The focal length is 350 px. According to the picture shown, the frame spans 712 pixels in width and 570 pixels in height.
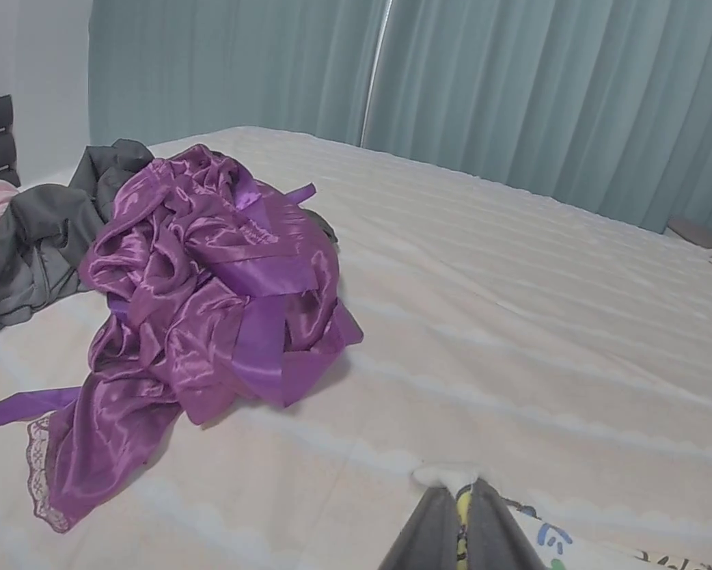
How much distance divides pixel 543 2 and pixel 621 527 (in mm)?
1409

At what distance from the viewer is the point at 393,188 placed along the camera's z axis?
71.7 cm

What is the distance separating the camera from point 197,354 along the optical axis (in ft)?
0.69

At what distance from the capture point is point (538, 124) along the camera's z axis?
1084 mm

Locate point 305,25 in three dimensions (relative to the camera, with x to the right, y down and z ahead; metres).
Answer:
(-0.235, -0.947, 1.179)

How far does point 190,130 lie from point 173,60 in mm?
322

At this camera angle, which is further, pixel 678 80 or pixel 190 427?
pixel 678 80

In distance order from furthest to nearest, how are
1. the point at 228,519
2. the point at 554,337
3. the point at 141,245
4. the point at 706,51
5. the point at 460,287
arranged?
the point at 706,51, the point at 460,287, the point at 554,337, the point at 141,245, the point at 228,519

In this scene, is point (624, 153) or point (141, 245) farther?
point (624, 153)

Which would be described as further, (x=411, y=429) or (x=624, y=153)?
(x=624, y=153)

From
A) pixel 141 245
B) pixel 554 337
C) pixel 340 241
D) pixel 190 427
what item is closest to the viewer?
pixel 190 427

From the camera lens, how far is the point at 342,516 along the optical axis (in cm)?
16.8

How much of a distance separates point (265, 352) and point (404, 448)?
0.10 meters

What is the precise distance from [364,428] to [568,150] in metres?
1.28

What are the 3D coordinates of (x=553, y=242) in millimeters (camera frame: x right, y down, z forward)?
(359, -84, 582)

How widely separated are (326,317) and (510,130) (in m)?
1.17

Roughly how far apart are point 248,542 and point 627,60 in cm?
152.1

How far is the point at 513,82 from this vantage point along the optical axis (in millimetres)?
1047

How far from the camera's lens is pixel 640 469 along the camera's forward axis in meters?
0.18

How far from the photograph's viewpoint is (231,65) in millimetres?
1325

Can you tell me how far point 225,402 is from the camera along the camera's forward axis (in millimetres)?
216

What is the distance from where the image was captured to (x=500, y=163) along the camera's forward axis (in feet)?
3.89

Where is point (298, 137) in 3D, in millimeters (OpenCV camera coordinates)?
(-195, -459, 1100)
